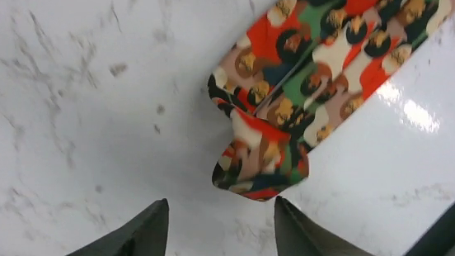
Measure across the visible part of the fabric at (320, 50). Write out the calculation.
Physical span ~ 7.6 cm
Edge pixels: (272, 7), (370, 95)
Span in pixels = sqrt((370 - 272)**2 + (95 - 7)**2) = 132 px
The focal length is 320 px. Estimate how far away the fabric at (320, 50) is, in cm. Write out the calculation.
Depth = focal length * physical span / span in pixels = 320 * 7.6 / 132 = 18.4 cm
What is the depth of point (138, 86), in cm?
19.2
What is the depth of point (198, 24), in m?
0.18
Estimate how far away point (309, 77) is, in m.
0.18
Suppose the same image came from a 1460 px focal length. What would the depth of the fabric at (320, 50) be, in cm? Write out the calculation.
Depth = focal length * physical span / span in pixels = 1460 * 7.6 / 132 = 84.1 cm
